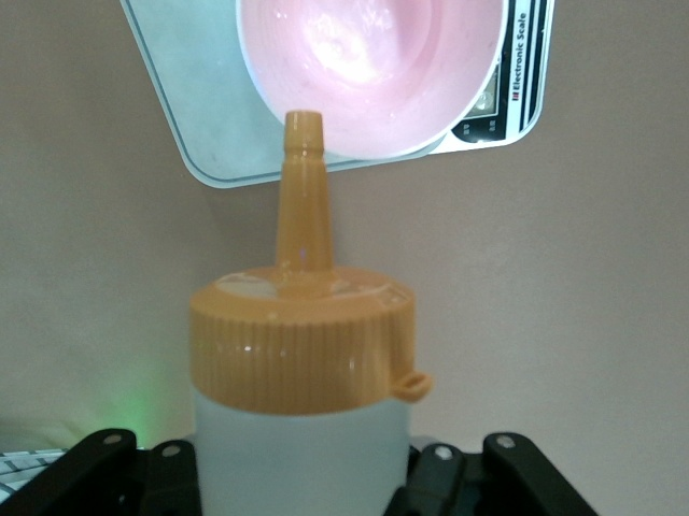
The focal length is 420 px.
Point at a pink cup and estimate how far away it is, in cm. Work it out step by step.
Location: (393, 70)
Edges: (252, 79), (487, 79)
Span in the image = 487 - 252 = 235 px
Physical span ≈ 10.5 cm
Distance = focal length * physical span / span in the image = 420 * 10.5 / 235 = 18.8 cm
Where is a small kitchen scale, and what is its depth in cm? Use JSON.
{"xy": [228, 134], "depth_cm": 21.9}
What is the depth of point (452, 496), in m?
0.095
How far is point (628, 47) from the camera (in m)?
0.225
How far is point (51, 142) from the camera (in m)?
0.260
